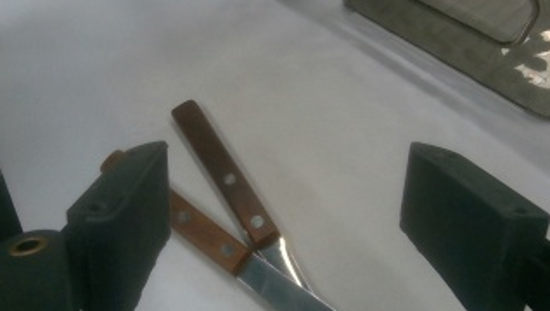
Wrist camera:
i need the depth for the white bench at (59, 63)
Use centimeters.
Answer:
26.0 cm
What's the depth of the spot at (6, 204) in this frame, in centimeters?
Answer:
35.1 cm
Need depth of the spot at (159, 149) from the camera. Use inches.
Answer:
3.7 in
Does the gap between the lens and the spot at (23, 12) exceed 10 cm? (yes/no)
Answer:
yes
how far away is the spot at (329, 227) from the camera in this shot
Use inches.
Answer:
7.2 in
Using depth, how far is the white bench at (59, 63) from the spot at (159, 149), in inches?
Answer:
8.7 in
